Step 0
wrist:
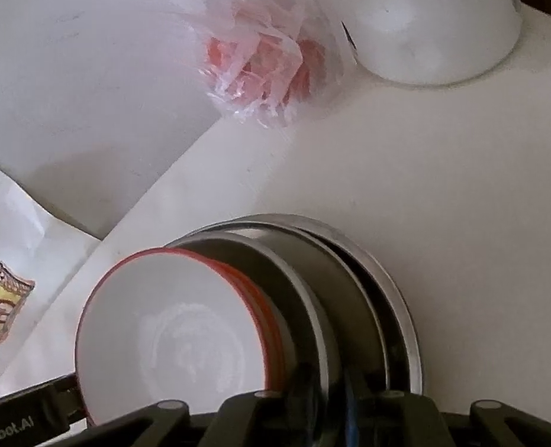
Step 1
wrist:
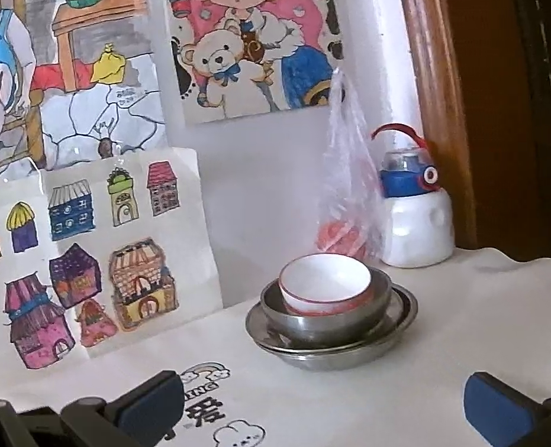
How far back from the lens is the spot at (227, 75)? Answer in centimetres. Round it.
55 cm
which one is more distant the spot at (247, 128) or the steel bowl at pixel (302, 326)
the spot at (247, 128)
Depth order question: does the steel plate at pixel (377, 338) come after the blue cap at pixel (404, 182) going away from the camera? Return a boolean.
false
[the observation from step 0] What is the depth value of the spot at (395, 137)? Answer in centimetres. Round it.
23 cm
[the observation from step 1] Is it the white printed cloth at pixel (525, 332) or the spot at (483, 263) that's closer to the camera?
the white printed cloth at pixel (525, 332)
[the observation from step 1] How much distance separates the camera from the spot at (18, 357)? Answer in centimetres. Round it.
45 cm
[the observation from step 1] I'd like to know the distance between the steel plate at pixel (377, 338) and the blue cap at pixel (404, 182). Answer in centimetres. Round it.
26 cm
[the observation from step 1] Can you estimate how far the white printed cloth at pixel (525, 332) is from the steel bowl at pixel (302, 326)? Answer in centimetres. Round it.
21 cm
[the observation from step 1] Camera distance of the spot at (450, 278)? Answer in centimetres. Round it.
51 cm
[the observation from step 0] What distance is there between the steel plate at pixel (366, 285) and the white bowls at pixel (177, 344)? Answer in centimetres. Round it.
7 cm
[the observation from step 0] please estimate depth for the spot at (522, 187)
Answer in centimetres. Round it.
18 cm
